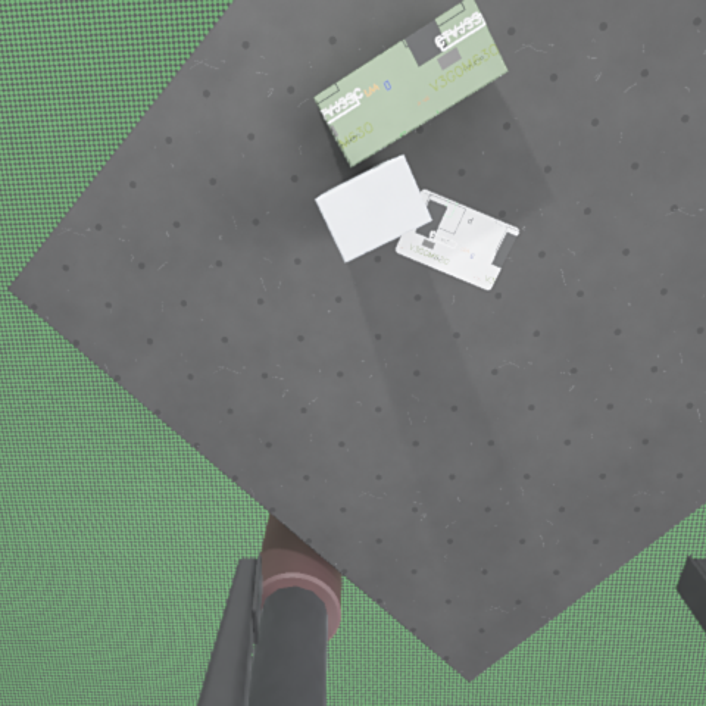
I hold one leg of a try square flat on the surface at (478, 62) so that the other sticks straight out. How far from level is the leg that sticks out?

90°

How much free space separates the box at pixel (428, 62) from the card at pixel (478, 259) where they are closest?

4.4 centimeters

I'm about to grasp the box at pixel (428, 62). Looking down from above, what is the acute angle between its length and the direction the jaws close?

31°

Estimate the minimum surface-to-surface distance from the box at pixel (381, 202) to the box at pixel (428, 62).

0.8 centimeters

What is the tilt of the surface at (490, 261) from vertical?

90°

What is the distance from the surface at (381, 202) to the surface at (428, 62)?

14.9 centimeters

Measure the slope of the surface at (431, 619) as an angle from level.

0°

